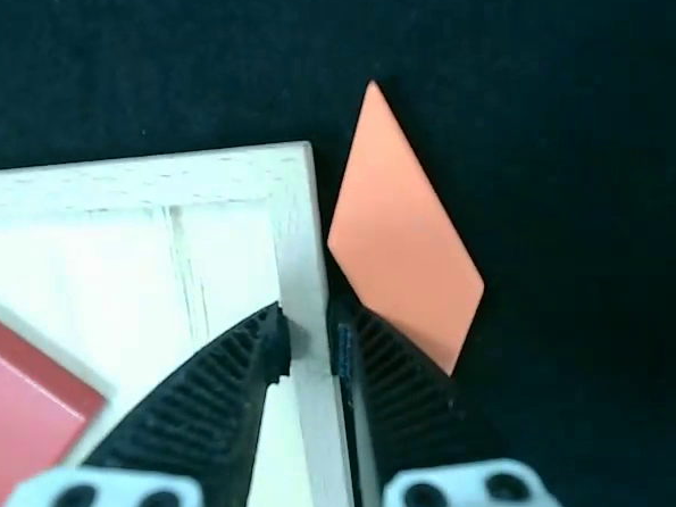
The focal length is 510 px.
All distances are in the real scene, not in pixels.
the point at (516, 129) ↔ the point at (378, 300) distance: 50 mm.
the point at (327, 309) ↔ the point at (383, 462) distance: 48 mm.
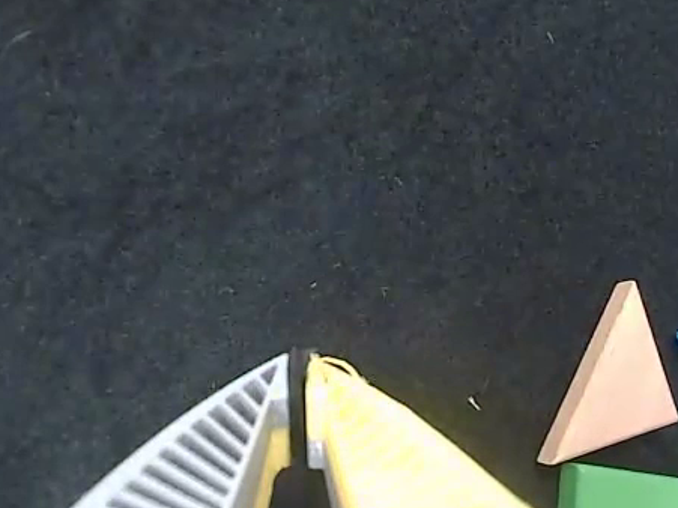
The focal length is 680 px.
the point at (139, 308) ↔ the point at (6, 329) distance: 27 mm.
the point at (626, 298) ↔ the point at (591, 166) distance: 36 mm.
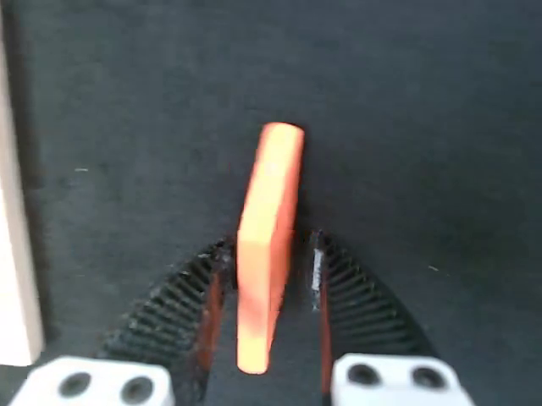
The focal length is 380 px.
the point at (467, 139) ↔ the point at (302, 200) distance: 50 mm.
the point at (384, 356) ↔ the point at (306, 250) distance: 46 mm.
